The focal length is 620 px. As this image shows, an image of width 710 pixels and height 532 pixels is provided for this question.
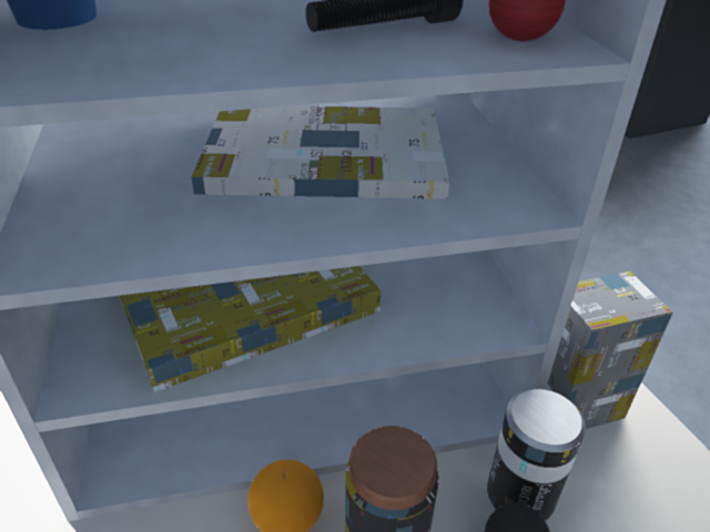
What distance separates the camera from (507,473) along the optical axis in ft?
1.80

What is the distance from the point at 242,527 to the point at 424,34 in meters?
0.46

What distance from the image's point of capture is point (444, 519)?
58.3 cm

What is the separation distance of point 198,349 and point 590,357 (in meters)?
0.36

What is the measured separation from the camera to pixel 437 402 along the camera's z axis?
2.222ft

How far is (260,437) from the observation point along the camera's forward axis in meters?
0.64

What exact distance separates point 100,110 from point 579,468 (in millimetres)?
549

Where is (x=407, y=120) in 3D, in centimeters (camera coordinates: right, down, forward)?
(5.1, -14.1, 59.9)

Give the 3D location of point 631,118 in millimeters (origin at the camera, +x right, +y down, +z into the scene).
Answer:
(1172, -627, 2626)

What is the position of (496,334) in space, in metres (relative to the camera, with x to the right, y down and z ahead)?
(0.132, 0.064, 0.577)

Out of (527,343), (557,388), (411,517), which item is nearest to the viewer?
(411,517)

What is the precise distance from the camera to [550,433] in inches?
20.23

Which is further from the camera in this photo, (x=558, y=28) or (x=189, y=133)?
(x=189, y=133)

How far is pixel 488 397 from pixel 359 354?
20.4 cm

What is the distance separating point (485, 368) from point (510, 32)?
40.8 centimetres

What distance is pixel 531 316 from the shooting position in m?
0.59

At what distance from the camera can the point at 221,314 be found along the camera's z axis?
0.55 metres

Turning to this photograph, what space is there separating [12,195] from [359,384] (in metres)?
0.39

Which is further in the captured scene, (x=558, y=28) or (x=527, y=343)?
(x=527, y=343)

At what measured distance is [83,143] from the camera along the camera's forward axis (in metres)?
0.58

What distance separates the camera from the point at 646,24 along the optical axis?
393 millimetres

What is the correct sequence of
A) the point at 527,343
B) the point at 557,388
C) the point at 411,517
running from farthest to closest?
the point at 557,388 → the point at 527,343 → the point at 411,517

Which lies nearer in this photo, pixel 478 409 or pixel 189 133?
pixel 189 133
